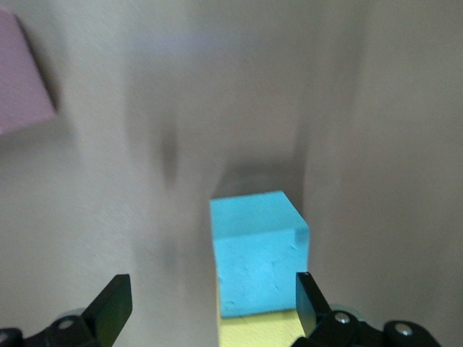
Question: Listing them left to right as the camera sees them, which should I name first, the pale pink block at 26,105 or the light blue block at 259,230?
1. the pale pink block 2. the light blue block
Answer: 1

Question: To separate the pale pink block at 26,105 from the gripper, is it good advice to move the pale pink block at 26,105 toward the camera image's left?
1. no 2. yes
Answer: 2

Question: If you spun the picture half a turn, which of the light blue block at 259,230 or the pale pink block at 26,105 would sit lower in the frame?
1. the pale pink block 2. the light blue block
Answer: 1

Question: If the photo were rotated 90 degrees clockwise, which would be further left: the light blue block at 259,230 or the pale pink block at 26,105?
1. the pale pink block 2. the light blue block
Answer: 2

